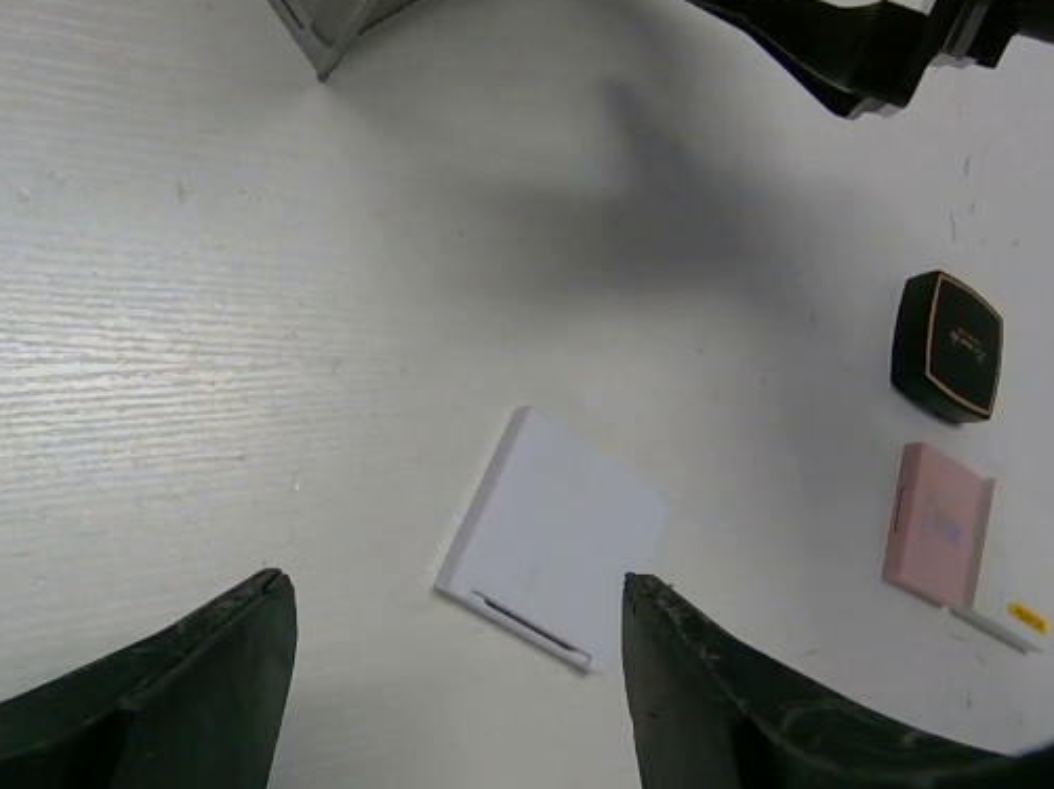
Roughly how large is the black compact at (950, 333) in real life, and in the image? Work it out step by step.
Real span ≈ 7.2 cm
Edge pixels: (937, 415), (959, 280)
Apparent span = √((959 - 937)² + (415 - 280)²) = 137 px
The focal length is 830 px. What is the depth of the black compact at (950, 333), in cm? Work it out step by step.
Distance from the camera = focal length · real span / apparent span = 830 · 7.2 / 137 = 43.6 cm
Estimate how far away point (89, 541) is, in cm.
23.9
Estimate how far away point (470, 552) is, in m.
0.288
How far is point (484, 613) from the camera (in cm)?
29.5
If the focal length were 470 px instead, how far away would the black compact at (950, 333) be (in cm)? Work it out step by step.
Distance from the camera = focal length · real span / apparent span = 470 · 7.2 / 137 = 24.7 cm
